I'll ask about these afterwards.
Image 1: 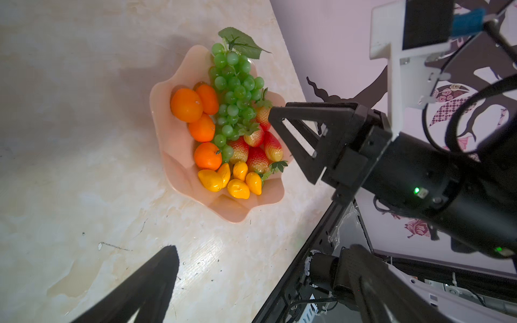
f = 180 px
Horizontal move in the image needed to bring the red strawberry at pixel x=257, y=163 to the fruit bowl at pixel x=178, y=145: left.
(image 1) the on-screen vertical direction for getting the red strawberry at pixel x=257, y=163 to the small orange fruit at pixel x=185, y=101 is up
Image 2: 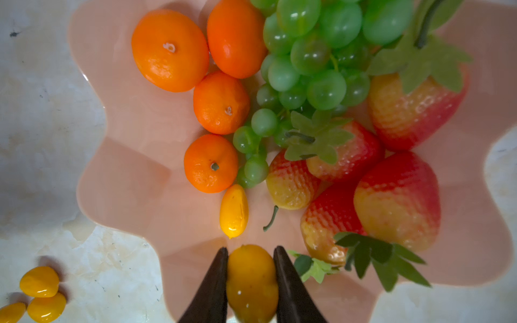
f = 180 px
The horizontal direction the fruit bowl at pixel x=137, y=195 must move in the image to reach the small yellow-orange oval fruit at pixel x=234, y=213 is right.
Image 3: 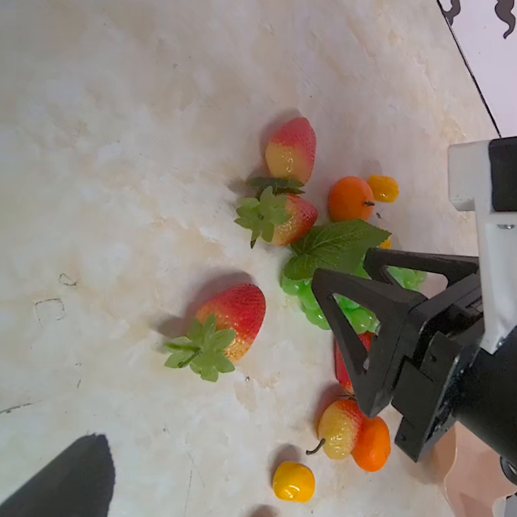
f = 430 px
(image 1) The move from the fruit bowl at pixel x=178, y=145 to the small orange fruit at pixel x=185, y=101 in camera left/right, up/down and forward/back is 0.7 inches to the right, 2.0 inches up and 0.6 inches back.
